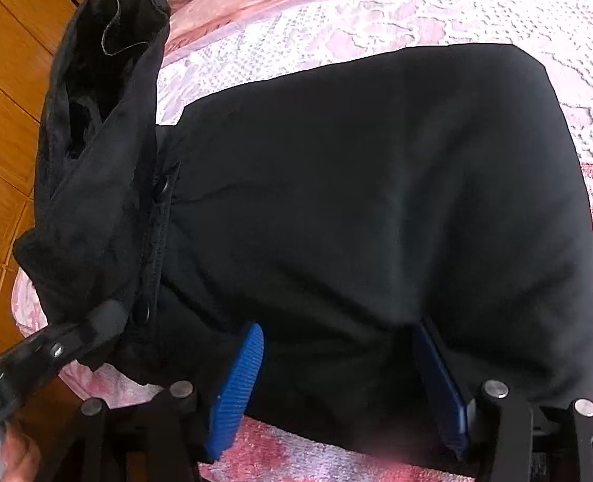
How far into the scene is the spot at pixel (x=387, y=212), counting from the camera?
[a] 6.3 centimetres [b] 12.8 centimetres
[b] 12.8 centimetres
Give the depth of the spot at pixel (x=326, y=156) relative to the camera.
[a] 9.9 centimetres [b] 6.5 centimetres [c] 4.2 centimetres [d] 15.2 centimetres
[d] 15.2 centimetres
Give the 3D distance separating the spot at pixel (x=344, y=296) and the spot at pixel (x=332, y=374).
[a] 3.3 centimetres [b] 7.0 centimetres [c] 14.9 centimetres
[a] 3.3 centimetres
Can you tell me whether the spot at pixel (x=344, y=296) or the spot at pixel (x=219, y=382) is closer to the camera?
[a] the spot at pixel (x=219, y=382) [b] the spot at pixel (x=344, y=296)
[a] the spot at pixel (x=219, y=382)
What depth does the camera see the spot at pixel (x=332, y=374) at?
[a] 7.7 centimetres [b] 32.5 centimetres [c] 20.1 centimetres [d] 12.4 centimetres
[d] 12.4 centimetres
